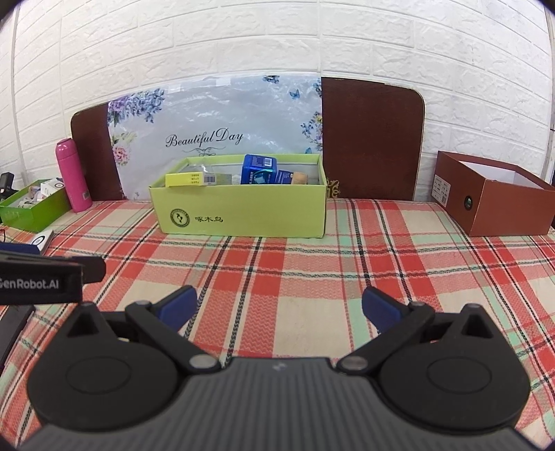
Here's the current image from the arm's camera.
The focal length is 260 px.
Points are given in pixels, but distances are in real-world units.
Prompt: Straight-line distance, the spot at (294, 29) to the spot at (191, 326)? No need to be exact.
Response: 519 mm

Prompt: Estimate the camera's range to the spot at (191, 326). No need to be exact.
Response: 253 mm

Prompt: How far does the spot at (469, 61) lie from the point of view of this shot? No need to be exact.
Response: 361 mm

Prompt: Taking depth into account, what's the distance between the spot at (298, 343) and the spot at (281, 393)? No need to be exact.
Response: 211 mm

